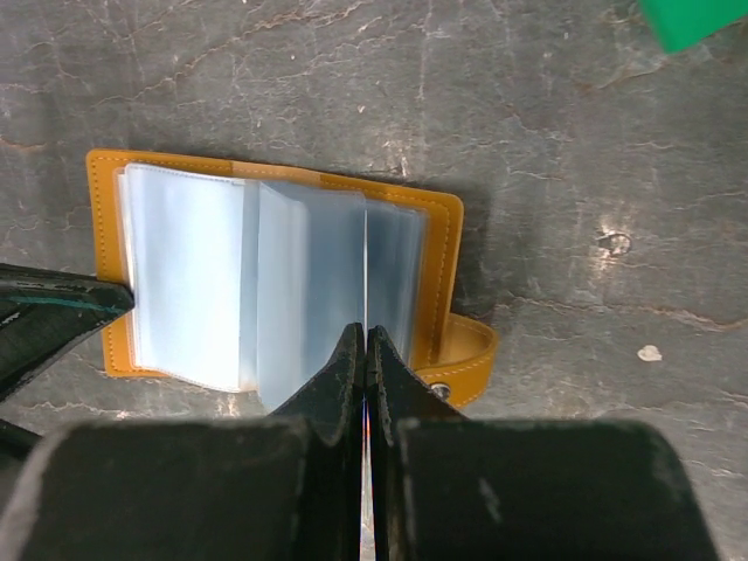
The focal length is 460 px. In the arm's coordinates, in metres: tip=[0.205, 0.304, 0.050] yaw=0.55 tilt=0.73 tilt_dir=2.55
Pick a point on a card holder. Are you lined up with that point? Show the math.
Card holder: pixel (452, 347)
Going straight down, the gripper lands at: (389, 313)
Gap right in the picture ≈ 0.022 m
Gap up in the picture ≈ -0.015 m
Picture right, in the arm's axes = (cos(yaw), sin(yaw)) = (cos(0.55), sin(0.55)) = (0.853, 0.523)
Picture up, in the arm's axes = (-sin(yaw), cos(yaw)) = (-0.523, 0.853)
Move = gap right × picture right + gap up × picture up = 0.022 × (0.853, 0.523) + (-0.015) × (-0.523, 0.853) = (0.027, -0.001) m
Target = tip + move = (0.205, 0.304) + (0.027, -0.001) = (0.232, 0.303) m
Length of the move = √(0.027² + (-0.001)²) = 0.027 m
Lined up (within 0.02 m)? 0.027 ≥ 0.02, so no
